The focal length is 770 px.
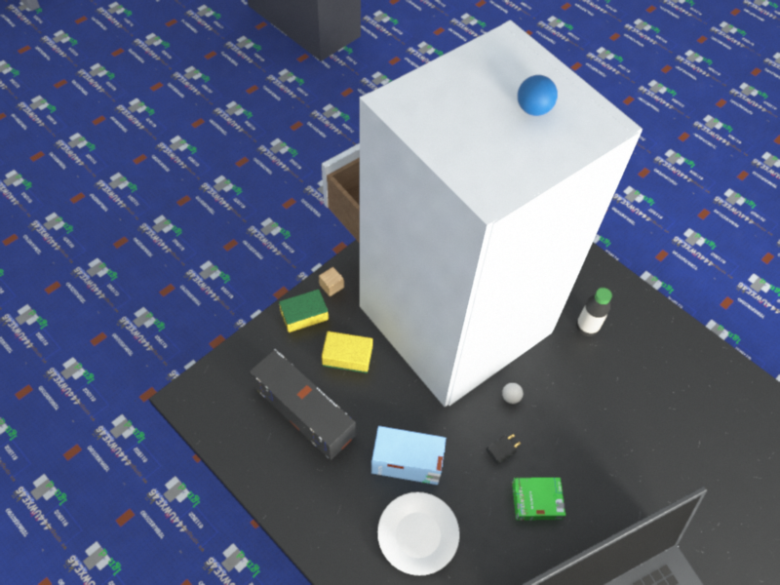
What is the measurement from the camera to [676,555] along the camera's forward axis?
1.37 meters

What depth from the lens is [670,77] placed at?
9.849 ft

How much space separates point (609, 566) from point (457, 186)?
27.14 inches

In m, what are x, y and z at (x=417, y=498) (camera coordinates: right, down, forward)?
(0.050, 0.374, 1.403)

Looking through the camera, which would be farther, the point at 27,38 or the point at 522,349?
the point at 27,38

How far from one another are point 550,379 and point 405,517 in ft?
1.33

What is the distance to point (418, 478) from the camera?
55.88 inches

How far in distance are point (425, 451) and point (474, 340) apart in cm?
23.0

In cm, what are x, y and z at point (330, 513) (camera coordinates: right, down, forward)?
(-10.8, 40.0, 139.9)

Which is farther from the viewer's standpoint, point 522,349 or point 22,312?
point 22,312

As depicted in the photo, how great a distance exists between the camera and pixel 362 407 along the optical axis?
1.51m

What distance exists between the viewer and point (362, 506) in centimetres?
140.8

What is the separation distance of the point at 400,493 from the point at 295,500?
0.626ft

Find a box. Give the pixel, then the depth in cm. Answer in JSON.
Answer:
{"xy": [303, 404], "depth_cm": 143.0}

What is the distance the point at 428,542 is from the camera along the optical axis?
137.4cm

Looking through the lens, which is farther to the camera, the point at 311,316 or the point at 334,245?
the point at 334,245

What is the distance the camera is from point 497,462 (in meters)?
1.45

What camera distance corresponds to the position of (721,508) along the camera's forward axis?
1.43 m
